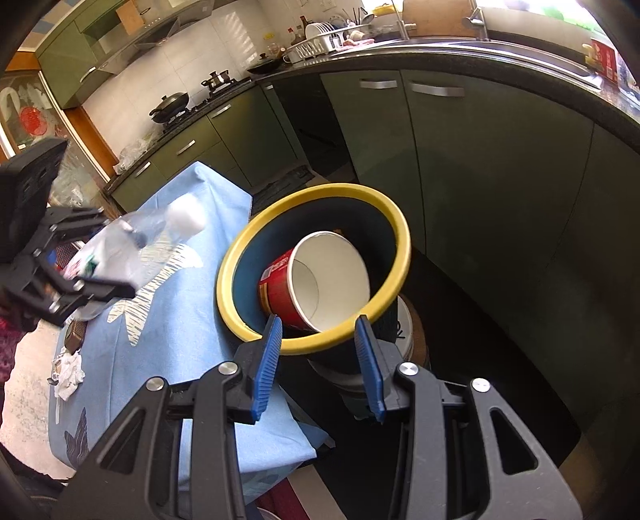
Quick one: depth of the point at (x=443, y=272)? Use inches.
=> I'd say 33.8 inches.
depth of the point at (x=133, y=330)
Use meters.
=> 0.233 meters or so.
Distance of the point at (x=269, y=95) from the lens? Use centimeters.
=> Maybe 126.0 centimeters.
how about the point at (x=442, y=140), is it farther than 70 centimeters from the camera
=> no
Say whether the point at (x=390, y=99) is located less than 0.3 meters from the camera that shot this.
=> no
